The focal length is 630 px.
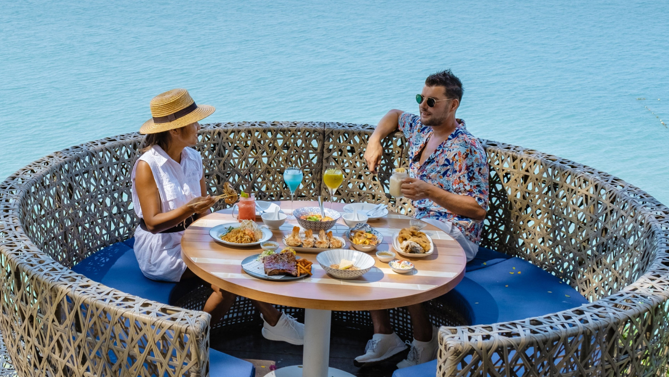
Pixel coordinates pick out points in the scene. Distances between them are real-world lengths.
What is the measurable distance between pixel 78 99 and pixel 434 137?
9.46 meters

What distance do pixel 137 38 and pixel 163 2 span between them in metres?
2.97

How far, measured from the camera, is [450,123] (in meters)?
3.39

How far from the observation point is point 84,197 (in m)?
3.33

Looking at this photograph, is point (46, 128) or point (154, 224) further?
point (46, 128)

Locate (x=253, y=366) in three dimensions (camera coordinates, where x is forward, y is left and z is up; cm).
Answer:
(232, 30, -65)

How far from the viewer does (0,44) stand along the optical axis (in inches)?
540

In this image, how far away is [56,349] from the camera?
2.13 meters

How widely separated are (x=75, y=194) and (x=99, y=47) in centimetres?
1152

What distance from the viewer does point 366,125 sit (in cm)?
399

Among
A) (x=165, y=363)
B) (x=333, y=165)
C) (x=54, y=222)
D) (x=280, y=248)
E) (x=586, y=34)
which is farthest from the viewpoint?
(x=586, y=34)

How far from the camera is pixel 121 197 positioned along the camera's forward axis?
3564 millimetres

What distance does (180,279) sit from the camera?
3.04 m

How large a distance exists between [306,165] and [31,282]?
2.08 meters

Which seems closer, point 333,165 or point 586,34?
point 333,165

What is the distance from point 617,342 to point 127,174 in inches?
106

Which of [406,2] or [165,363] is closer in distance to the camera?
[165,363]

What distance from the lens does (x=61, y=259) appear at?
10.3ft

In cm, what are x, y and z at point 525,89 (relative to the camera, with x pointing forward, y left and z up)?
(1242, -377, 196)

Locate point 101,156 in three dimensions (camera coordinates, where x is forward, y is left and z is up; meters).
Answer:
(3.43, 1.26, 0.17)

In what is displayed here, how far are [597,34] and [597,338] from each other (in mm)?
15617

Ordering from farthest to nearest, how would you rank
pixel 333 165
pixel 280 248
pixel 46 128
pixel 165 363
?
pixel 46 128 → pixel 333 165 → pixel 280 248 → pixel 165 363

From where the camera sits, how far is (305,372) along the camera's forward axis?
2835mm
